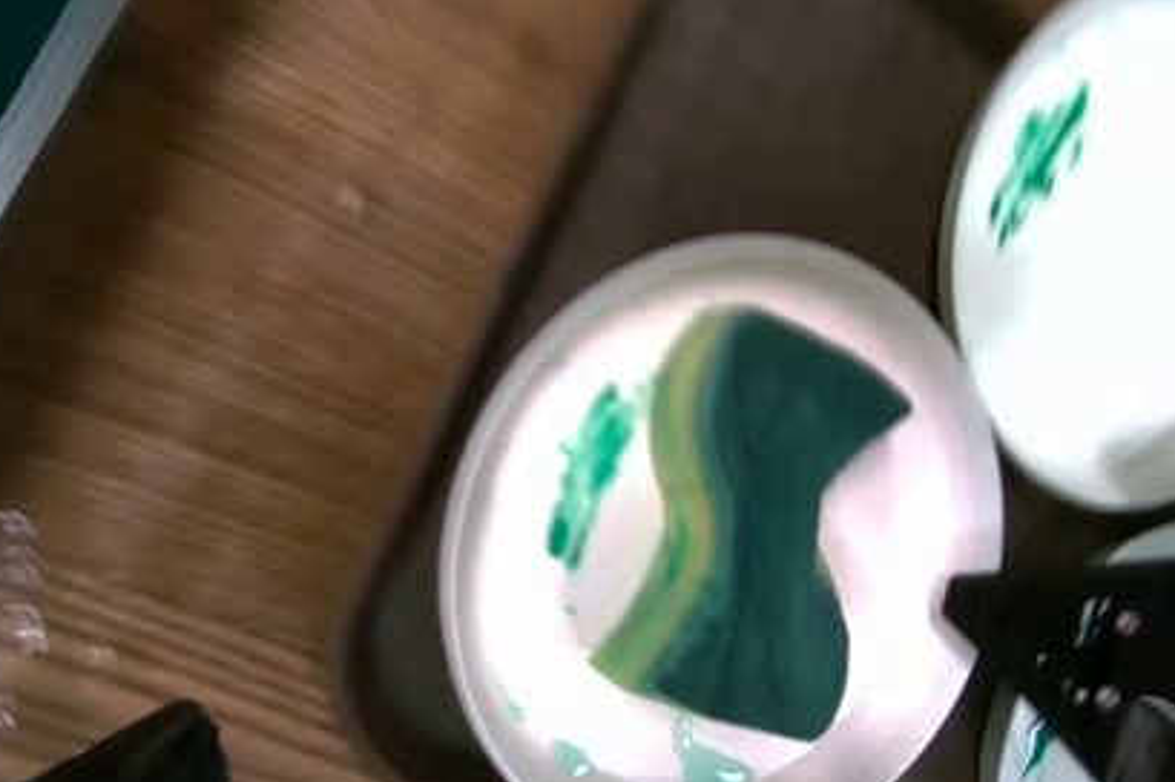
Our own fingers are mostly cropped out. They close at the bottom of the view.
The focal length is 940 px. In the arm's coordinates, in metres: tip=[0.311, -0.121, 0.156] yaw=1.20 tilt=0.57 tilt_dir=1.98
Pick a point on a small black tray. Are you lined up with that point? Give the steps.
Small black tray: at (825, 41)
Going straight down, the gripper lands at: (400, 508)
Error right in the picture ~ 0.130 m
Error up in the picture ~ 0.141 m
Picture right, in the arm's axes = (cos(yaw), sin(yaw)) = (cos(1.20), sin(1.20)) = (0.362, 0.932)
Picture up, in the arm's axes = (-sin(yaw), cos(yaw)) = (-0.932, 0.362)
Move = error right * picture right + error up * picture up = 0.130 * (0.362, 0.932) + 0.141 * (-0.932, 0.362) = (-0.084, 0.172) m
Goal = tip + move = (0.311, -0.121) + (-0.084, 0.172) = (0.227, 0.051) m
Distance to move = sqrt((-0.084)**2 + 0.172**2) = 0.191 m
Lined up (within 0.02 m)? 0.191 >= 0.02, so no
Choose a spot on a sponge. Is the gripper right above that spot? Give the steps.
Sponge: at (722, 645)
Going straight down, the gripper lands at: (400, 508)
Error right in the picture ~ 0.077 m
Error up in the picture ~ -0.036 m
Picture right, in the arm's axes = (cos(yaw), sin(yaw)) = (cos(1.20), sin(1.20)) = (0.362, 0.932)
Picture up, in the arm's axes = (-sin(yaw), cos(yaw)) = (-0.932, 0.362)
Move = error right * picture right + error up * picture up = 0.077 * (0.362, 0.932) + (-0.036) * (-0.932, 0.362) = (0.061, 0.059) m
Goal = tip + move = (0.311, -0.121) + (0.061, 0.059) = (0.372, -0.062) m
Distance to move = sqrt(0.061**2 + 0.059**2) = 0.085 m
Lined up (within 0.02 m)? 0.085 >= 0.02, so no
